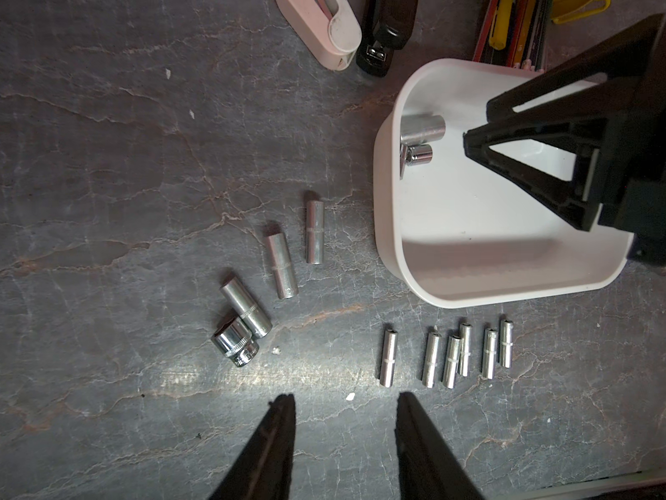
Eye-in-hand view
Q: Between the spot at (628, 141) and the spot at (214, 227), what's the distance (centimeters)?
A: Approx. 24.3 cm.
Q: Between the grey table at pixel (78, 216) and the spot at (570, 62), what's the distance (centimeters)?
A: Approx. 31.7 cm.
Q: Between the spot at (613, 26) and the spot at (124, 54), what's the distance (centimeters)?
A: Approx. 50.5 cm.
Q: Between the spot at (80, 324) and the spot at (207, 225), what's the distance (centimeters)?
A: Approx. 10.4 cm.
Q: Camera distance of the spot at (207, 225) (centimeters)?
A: Approx. 21.9 cm.
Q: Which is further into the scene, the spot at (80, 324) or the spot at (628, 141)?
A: The spot at (80, 324).
